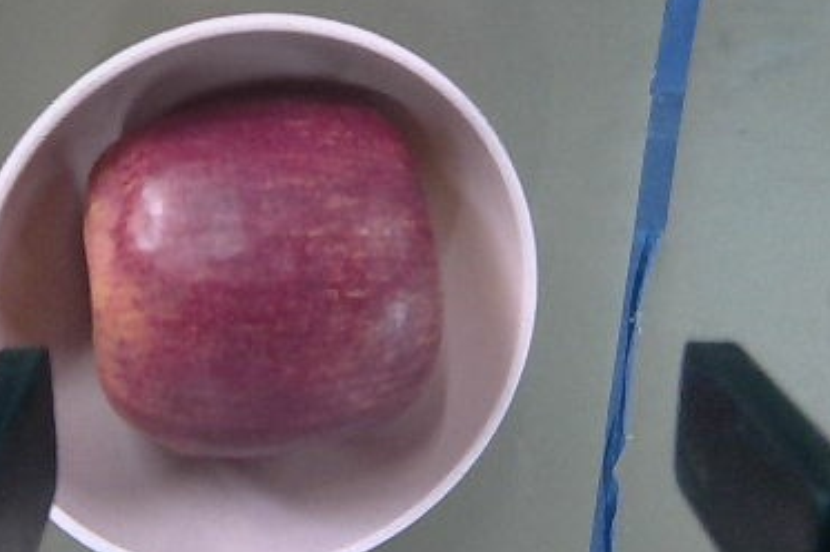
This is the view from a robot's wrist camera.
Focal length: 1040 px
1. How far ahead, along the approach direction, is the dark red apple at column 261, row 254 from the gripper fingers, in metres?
Looks like 0.042 metres.
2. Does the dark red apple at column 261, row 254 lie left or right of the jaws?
Left, no doubt.
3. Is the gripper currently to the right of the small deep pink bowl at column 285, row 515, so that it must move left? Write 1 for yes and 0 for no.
1
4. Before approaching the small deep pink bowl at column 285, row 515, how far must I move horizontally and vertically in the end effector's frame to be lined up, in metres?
You'd move 0.013 metres to the left and 0.065 metres down.
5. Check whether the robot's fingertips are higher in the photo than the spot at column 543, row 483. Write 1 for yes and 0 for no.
1.
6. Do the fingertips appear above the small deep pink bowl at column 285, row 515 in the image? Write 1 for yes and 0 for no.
1.
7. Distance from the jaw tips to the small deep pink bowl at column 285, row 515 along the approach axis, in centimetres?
6.6 centimetres.
